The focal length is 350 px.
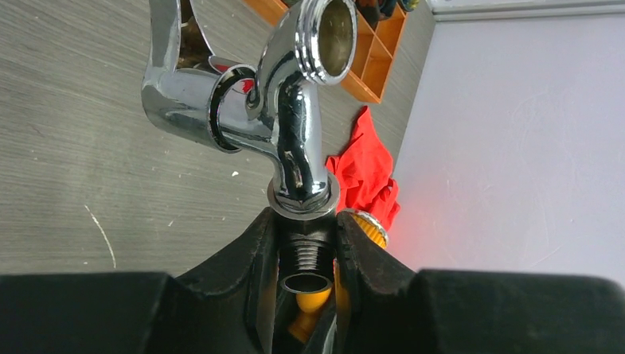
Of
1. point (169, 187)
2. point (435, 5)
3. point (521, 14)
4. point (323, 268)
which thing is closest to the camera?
point (323, 268)

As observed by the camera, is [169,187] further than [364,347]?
Yes

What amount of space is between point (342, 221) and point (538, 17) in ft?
2.946

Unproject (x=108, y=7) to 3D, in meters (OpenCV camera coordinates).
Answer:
(-0.182, -0.152, 0.303)

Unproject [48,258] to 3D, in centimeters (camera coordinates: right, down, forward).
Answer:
(-24.1, 7.5, 30.7)

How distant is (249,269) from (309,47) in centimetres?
5.8

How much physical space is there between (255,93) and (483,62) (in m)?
0.876

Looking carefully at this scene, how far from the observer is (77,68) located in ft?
0.965

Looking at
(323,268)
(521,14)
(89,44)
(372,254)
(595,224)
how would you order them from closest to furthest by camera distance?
(372,254), (323,268), (89,44), (595,224), (521,14)

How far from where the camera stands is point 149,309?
1.40 inches

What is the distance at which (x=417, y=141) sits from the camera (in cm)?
87.8

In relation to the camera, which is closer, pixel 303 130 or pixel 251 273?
pixel 251 273

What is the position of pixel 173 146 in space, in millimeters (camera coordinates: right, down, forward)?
(-156, -34, 382)

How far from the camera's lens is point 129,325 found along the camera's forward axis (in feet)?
0.106

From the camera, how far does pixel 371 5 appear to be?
1.665 feet

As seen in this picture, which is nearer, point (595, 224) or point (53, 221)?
point (53, 221)

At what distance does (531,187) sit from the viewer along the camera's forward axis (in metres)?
0.730

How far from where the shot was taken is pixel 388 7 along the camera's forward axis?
55.6cm

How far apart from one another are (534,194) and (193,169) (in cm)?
68.9

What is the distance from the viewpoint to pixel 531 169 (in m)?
0.736

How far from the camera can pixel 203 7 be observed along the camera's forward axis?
1.228 ft

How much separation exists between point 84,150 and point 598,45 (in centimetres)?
92.6

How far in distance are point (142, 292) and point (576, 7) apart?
965 mm
